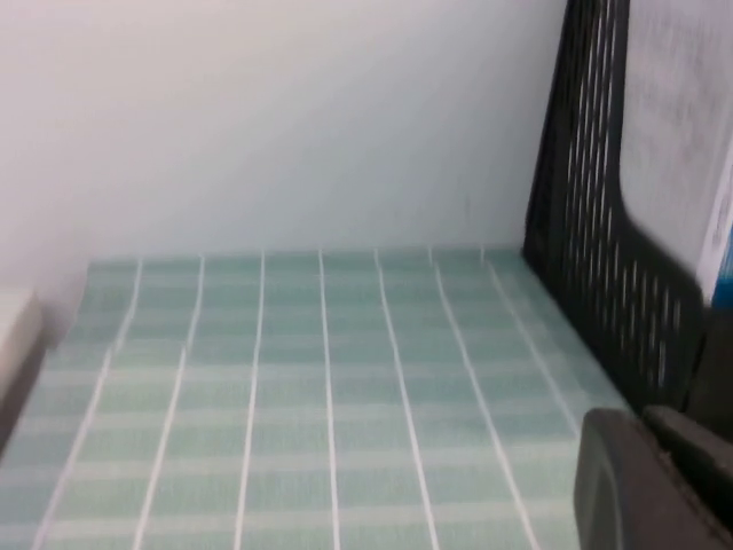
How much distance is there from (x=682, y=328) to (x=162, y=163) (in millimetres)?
405

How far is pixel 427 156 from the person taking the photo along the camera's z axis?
59.7cm

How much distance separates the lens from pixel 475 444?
0.415 metres

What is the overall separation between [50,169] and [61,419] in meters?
0.231

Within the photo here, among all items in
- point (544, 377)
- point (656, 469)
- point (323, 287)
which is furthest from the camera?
point (323, 287)

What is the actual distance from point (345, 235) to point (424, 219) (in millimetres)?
72

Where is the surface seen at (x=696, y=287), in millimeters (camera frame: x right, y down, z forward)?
(177, 2, 379)

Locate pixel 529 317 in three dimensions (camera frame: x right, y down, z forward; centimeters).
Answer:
(12.4, 2.7, 54.1)

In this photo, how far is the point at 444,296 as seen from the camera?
0.567 meters

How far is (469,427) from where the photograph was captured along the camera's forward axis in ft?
1.401

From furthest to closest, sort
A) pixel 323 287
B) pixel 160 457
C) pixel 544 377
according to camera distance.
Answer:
pixel 323 287, pixel 544 377, pixel 160 457

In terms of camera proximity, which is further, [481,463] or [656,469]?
[481,463]

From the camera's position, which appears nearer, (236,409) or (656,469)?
(656,469)

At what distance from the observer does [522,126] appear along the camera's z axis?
1.951ft

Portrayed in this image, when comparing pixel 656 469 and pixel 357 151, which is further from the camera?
pixel 357 151

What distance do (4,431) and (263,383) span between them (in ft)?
0.608

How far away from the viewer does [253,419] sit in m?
0.428

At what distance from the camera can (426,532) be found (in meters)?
0.357

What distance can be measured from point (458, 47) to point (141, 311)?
0.321 metres

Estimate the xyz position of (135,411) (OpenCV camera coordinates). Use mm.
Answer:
(-144, 79, 432)

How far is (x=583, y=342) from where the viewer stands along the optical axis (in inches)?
20.23

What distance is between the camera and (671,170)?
1.309 feet

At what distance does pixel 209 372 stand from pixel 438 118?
0.281 metres
